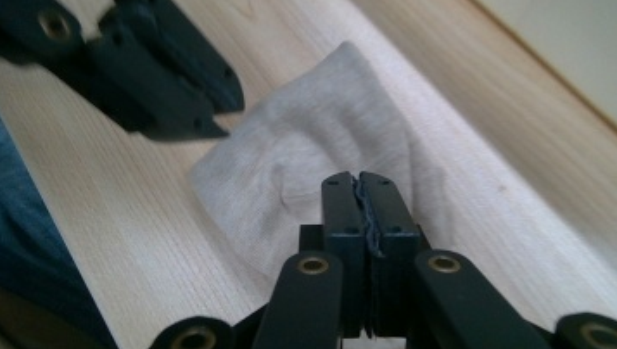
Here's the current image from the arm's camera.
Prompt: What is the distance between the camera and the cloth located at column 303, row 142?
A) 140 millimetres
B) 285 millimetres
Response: A

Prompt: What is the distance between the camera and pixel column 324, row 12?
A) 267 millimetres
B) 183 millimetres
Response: B

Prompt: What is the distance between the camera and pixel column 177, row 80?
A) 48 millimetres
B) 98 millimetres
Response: B

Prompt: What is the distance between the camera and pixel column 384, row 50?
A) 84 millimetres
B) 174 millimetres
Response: B

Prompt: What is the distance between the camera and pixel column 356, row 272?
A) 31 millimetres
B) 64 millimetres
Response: B

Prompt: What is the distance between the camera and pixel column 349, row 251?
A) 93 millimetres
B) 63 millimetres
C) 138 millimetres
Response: B

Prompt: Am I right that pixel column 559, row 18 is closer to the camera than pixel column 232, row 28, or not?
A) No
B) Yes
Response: B

